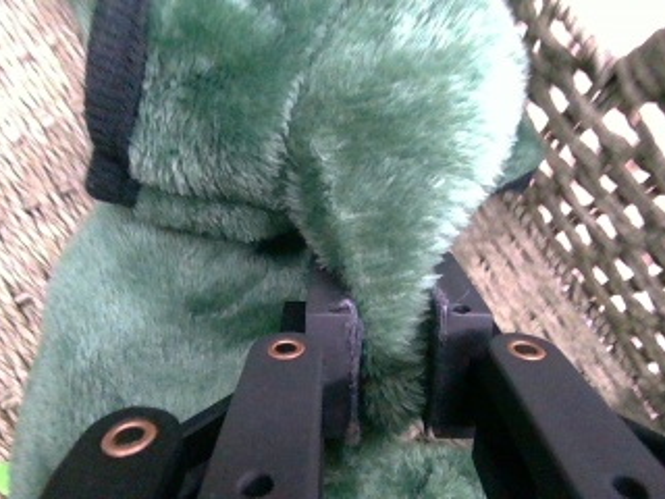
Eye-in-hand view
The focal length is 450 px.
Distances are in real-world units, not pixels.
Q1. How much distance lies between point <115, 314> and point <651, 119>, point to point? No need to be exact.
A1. Approx. 0.13 m.

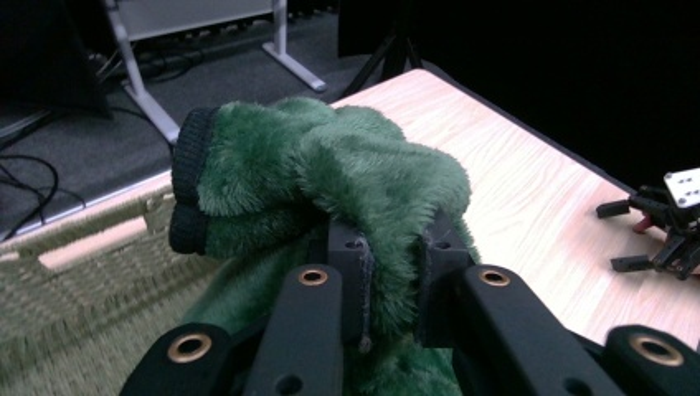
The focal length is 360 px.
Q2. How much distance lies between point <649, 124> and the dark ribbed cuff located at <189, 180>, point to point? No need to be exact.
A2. Approx. 1.46 m.

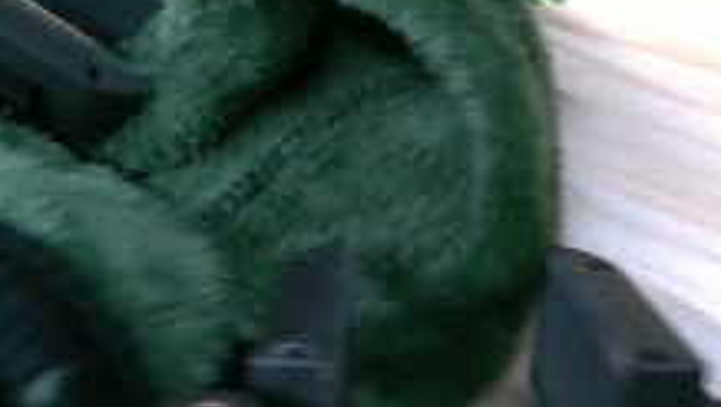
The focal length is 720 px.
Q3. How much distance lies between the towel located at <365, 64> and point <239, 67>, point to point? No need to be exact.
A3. Approx. 0.02 m.

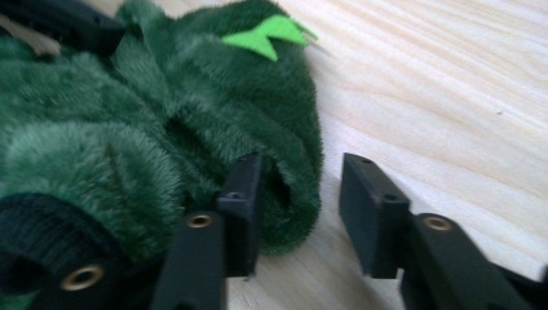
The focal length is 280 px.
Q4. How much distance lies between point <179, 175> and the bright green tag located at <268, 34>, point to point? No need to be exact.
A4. Approx. 0.06 m.

